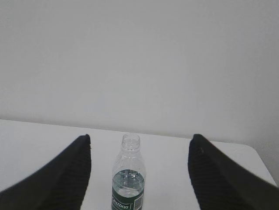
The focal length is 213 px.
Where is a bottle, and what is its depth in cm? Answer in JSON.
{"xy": [128, 175], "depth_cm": 34.3}
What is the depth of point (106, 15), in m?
0.521
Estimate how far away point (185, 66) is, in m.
0.562
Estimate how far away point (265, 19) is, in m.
0.493
